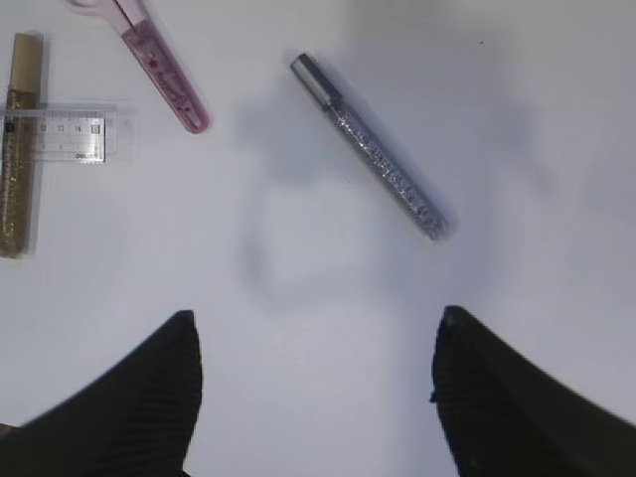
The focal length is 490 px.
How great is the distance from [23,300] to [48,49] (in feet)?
0.500

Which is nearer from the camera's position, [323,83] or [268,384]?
[323,83]

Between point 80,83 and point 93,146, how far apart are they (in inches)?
1.68

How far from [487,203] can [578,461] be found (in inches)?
9.14

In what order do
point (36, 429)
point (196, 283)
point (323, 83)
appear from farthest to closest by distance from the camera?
point (196, 283), point (323, 83), point (36, 429)

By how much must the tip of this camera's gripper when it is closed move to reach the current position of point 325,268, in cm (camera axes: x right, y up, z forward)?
(0.4, -0.3, 16.8)

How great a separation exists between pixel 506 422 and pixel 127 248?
261 millimetres

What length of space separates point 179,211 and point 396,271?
0.134 meters

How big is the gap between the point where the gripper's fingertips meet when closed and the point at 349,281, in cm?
16.9

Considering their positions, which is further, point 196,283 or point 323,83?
point 196,283

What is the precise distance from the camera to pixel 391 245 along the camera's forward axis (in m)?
0.286

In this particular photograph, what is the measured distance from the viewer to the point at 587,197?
0.277 m

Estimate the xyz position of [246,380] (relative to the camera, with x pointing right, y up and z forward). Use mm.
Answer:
(-44, -97, 297)

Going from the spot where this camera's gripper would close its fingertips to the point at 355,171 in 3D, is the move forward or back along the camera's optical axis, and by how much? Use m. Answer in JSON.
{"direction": "forward", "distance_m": 0.163}

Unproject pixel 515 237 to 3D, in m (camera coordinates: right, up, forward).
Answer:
(0.112, -0.010, 0.281)

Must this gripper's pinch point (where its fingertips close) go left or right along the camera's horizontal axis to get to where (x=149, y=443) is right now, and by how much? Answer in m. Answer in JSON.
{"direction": "left", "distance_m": 0.029}

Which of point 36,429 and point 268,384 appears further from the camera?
point 268,384

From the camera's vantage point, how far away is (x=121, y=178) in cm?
29.3

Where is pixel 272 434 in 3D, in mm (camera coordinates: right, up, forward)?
(-29, -130, 298)

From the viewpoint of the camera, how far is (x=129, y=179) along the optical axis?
11.53 inches

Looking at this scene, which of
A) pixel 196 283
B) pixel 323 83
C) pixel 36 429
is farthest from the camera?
pixel 196 283

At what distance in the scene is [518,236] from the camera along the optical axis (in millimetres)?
281

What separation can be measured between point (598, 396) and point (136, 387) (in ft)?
0.946

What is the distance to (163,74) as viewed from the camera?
0.924 ft

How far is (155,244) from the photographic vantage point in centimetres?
29.5

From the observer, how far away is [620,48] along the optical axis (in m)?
0.271

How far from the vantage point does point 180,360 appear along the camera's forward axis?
0.333 feet
